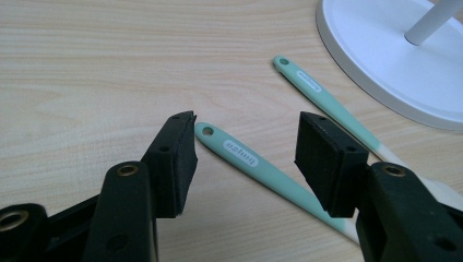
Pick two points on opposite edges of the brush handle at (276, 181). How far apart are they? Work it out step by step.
True size ~ 1.2 cm
Edge pixels: (272, 189), (283, 173)
Size in the image = sqrt((283 - 272)**2 + (189 - 173)**2) = 19 px
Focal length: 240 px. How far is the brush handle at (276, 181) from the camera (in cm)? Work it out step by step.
Distance = focal length * true size / size in the image = 240 * 1.2 / 19 = 15.2 cm
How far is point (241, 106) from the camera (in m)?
0.173
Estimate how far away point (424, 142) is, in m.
0.197
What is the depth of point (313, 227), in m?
0.142
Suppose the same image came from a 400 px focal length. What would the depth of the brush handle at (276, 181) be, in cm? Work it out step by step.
Distance = focal length * true size / size in the image = 400 * 1.2 / 19 = 25.3 cm
